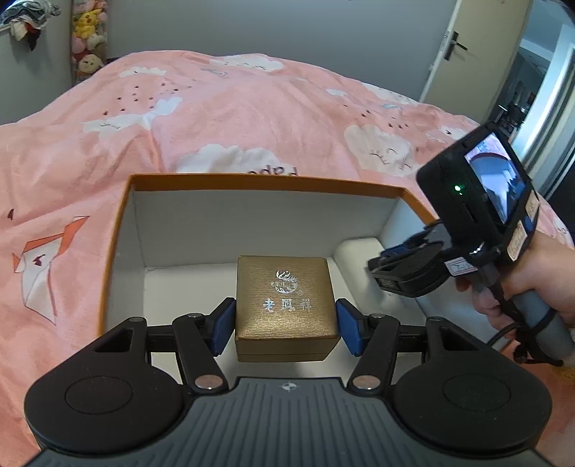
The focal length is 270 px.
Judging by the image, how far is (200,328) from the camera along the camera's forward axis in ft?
0.32

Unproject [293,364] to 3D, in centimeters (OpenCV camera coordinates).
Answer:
(0.5, 11.4, 22.6)

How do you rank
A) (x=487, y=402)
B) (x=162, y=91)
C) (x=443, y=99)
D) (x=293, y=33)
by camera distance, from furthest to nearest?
(x=443, y=99)
(x=293, y=33)
(x=162, y=91)
(x=487, y=402)

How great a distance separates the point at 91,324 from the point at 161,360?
0.07m

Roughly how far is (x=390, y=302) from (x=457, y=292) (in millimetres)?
75

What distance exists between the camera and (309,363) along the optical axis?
0.759 ft

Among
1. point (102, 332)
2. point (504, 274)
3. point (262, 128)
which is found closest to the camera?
point (102, 332)

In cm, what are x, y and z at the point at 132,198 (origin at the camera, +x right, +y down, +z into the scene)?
(-12.7, -3.3, 19.1)

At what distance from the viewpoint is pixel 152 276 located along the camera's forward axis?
0.25 meters

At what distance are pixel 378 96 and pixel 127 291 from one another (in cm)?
95.1

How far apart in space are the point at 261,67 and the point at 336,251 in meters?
0.78

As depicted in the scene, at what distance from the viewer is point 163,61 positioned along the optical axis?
0.68 metres

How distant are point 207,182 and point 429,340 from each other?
19.5 cm

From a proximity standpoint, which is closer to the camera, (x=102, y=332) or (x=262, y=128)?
(x=102, y=332)

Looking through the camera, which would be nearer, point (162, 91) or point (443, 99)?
point (162, 91)

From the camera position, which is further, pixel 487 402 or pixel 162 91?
pixel 162 91

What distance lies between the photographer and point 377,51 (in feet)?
4.74

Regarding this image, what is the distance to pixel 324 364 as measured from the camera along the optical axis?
9.23 inches

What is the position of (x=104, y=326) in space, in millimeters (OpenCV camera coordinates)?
(-90, 43, 104)

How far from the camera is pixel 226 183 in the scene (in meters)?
0.22

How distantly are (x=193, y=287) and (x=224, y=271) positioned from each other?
38 mm

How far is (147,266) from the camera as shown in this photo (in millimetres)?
255

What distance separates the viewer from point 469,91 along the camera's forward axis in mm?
1548
